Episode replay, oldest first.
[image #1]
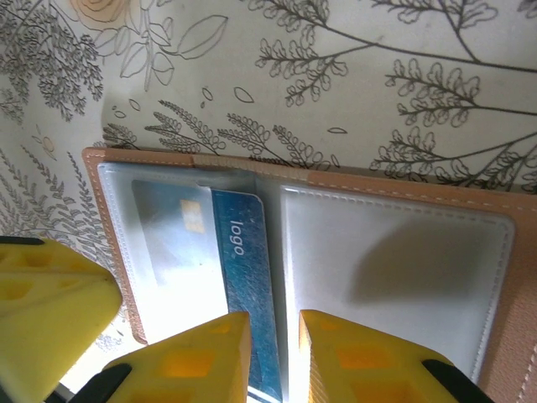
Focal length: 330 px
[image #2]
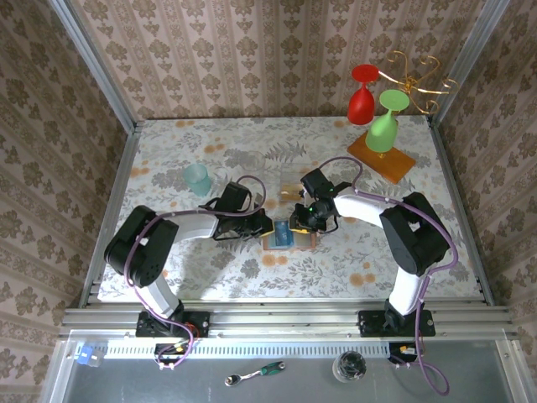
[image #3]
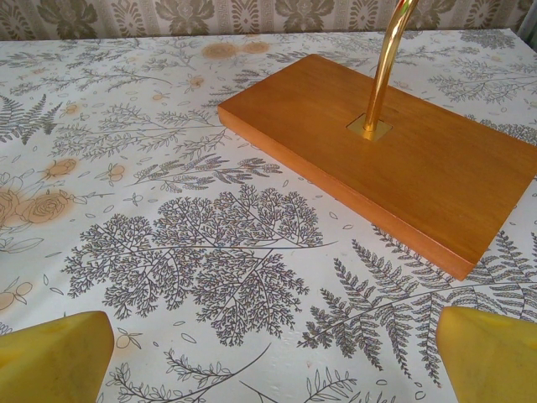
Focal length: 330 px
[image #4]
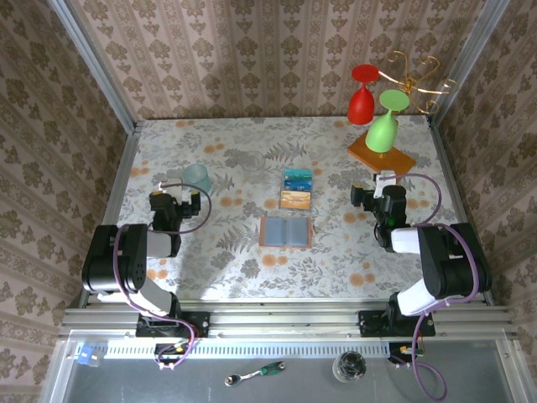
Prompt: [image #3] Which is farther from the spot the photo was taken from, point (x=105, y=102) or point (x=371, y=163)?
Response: Point (x=105, y=102), I'd say.

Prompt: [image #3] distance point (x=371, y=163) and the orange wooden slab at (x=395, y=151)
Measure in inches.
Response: Around 0.8 inches.

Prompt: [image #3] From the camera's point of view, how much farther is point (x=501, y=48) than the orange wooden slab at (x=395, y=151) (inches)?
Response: Around 5.1 inches, I think.

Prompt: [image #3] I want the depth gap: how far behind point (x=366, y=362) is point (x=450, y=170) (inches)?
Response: Point (x=450, y=170) is farther by 2.3 inches.

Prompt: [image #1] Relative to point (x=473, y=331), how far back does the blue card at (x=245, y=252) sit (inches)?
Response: Approximately 0.9 inches.

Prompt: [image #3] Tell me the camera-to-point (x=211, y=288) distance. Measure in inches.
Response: Close to 7.2 inches.

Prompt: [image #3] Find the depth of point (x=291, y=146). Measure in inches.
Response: About 9.1 inches from the camera.

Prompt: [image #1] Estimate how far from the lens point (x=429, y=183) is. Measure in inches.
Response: 3.0 inches, roughly.

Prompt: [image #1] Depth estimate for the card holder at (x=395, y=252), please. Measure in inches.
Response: Roughly 3.3 inches from the viewpoint.

